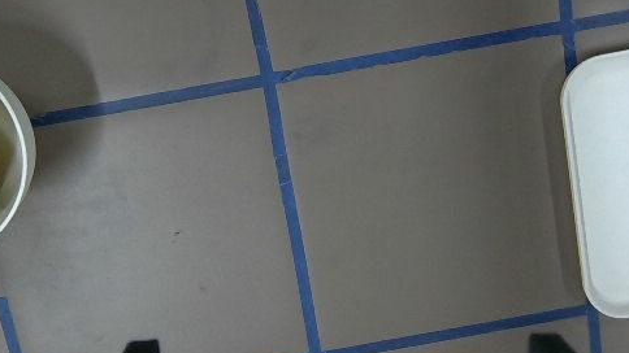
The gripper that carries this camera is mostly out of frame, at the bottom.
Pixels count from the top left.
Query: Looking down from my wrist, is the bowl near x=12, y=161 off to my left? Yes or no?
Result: yes
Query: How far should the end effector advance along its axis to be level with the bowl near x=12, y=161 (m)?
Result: 0.311 meters
